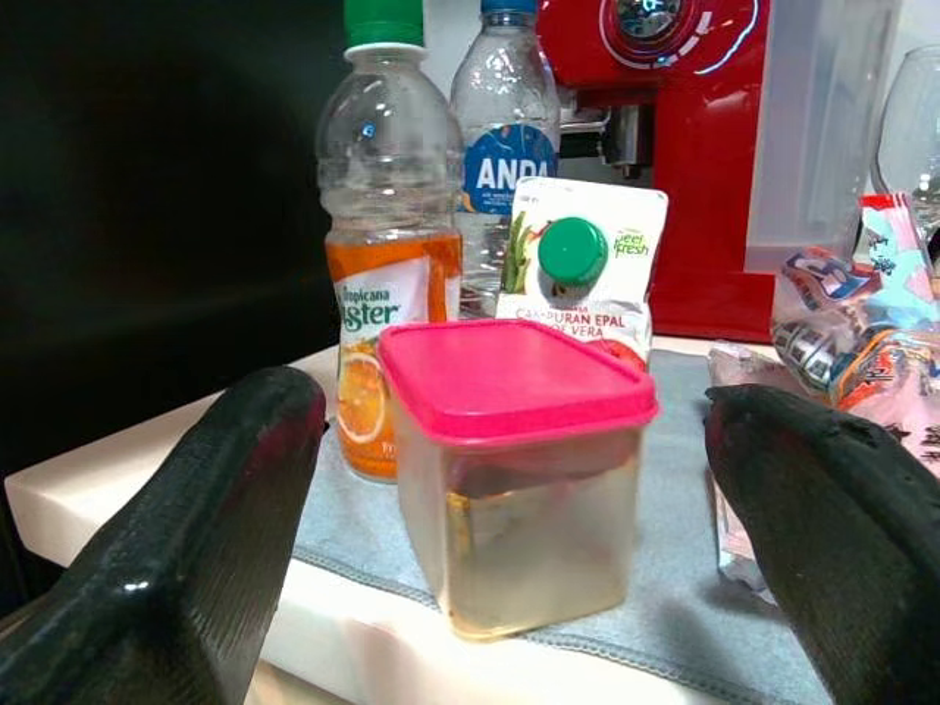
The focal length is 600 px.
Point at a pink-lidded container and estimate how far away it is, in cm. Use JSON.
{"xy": [514, 478], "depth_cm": 15.7}
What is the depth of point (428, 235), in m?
0.235
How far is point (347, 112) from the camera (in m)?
0.227
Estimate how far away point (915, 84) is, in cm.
43.9
